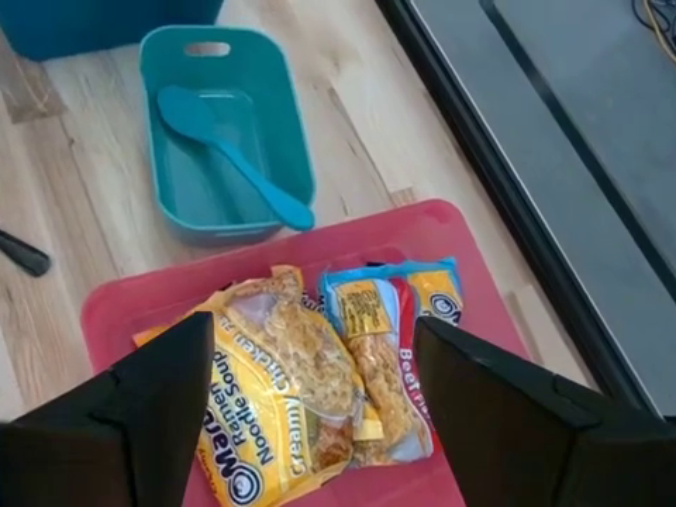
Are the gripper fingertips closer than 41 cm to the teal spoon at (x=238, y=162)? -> Yes.
